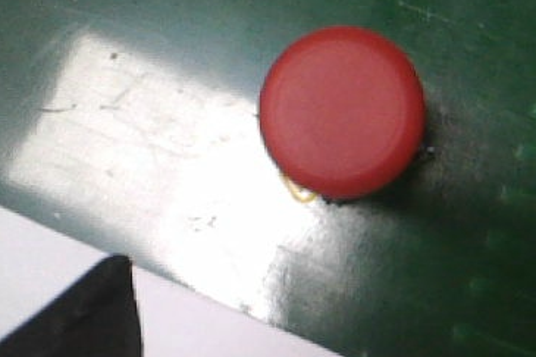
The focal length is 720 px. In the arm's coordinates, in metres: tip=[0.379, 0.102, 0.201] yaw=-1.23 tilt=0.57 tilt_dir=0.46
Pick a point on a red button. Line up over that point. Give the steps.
Red button: at (342, 109)
Going straight down, the gripper lands at: (387, 282)
Gap right in the picture ≈ -0.006 m
Gap up in the picture ≈ 0.040 m
Picture right, in the arm's axes = (cos(yaw), sin(yaw)) = (cos(-1.23), sin(-1.23)) = (0.334, -0.942)
Picture up, in the arm's axes = (-sin(yaw), cos(yaw)) = (0.942, 0.334)
Move = gap right × picture right + gap up × picture up = -0.006 × (0.334, -0.942) + 0.040 × (0.942, 0.334) = (0.036, 0.019) m
Goal = tip + move = (0.379, 0.102) + (0.036, 0.019) = (0.415, 0.121) m
Length of the move = √(0.036² + 0.019²) = 0.041 m
Lined up before moving (within 0.02 m)? 0.041 ≥ 0.02, so no
